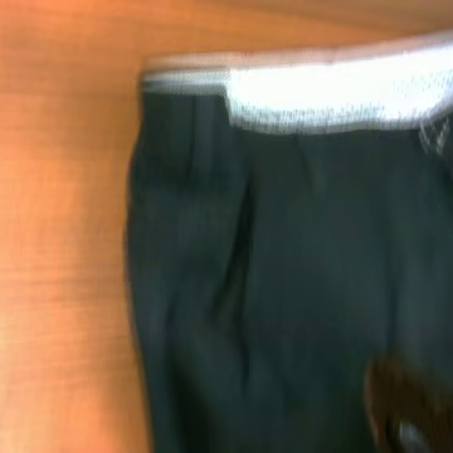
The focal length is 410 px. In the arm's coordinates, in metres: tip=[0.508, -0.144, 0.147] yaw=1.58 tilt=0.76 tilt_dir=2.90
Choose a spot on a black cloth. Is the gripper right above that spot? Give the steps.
Black cloth: pixel (335, 249)
Spot straight below the gripper: (106, 355)
Offset right in the picture ~ 0.159 m
Offset up in the picture ~ 0.073 m
Picture right, in the arm's axes = (cos(yaw), sin(yaw)) = (cos(1.58), sin(1.58)) = (-0.009, 1.000)
Picture up, in the arm's axes = (-sin(yaw), cos(yaw)) = (-1.000, -0.009)
Move = offset right * picture right + offset up * picture up = 0.159 * (-0.009, 1.000) + 0.073 * (-1.000, -0.009) = (-0.074, 0.158) m
New position = tip + move = (0.508, -0.144) + (-0.074, 0.158) = (0.434, 0.014) m
Distance to move = sqrt((-0.074)**2 + 0.158**2) = 0.174 m
Lined up (within 0.02 m)? 0.174 >= 0.02, so no
